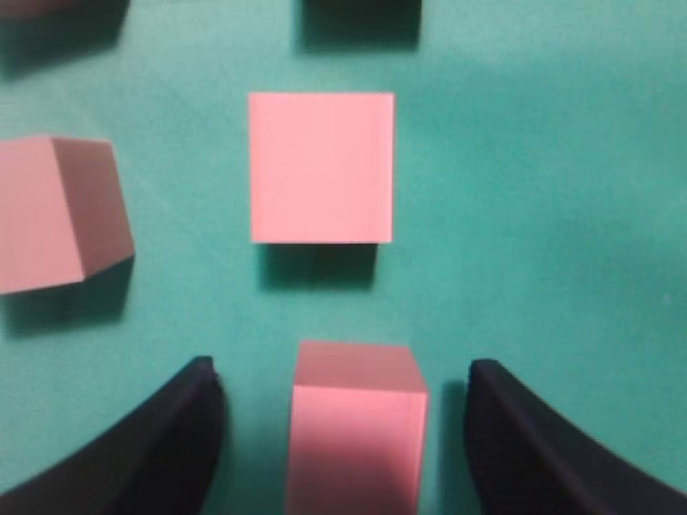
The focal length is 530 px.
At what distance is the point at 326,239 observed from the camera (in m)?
0.11

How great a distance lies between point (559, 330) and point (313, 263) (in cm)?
7.1

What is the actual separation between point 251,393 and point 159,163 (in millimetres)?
67

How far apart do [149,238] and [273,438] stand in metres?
0.07

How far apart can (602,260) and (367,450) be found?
8.2 centimetres

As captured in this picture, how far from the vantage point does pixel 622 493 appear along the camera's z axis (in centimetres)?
7.0

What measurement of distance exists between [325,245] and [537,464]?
0.252 feet

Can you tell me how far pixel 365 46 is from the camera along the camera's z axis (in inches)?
5.33

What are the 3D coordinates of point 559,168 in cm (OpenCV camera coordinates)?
(5.8, -1.9, 14.3)

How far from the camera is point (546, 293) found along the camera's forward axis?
14.6 cm

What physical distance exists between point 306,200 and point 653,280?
0.10 meters

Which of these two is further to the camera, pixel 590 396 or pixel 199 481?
pixel 590 396

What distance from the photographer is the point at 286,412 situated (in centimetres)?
14.7

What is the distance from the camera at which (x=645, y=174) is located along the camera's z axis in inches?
5.65

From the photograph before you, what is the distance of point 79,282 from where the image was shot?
0.461ft

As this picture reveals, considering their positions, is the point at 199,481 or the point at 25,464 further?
the point at 25,464

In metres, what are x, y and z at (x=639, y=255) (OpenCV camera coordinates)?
(0.081, 0.005, 0.146)

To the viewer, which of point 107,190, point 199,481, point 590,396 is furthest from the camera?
point 590,396

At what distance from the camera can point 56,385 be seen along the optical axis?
0.471 ft

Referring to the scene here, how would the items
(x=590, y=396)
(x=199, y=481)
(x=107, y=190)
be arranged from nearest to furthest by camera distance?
(x=199, y=481)
(x=107, y=190)
(x=590, y=396)

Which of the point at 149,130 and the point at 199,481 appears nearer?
the point at 199,481

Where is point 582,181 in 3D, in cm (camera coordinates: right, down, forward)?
(6.4, -1.5, 14.3)

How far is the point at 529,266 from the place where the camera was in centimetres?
14.5
